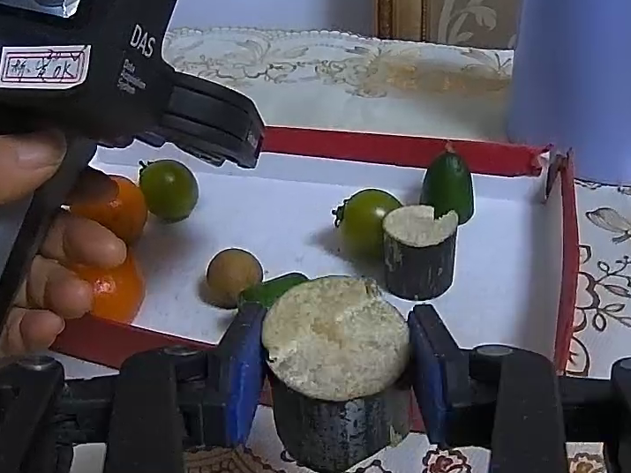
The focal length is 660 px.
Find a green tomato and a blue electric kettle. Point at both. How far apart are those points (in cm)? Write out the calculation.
Green tomato: at (169, 188), depth ≈ 36.0 cm
Blue electric kettle: at (626, 56), depth ≈ 37.2 cm
Gap across the image ≈ 28.0 cm
Depth gap = 37.2 − 36.0 = 1.2 cm
Distance = √(gap across the image² + depth gap²) = √(28.0² + 1.2²) = 28.0 cm
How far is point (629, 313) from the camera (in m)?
0.286
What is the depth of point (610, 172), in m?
0.402
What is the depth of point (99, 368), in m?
0.263
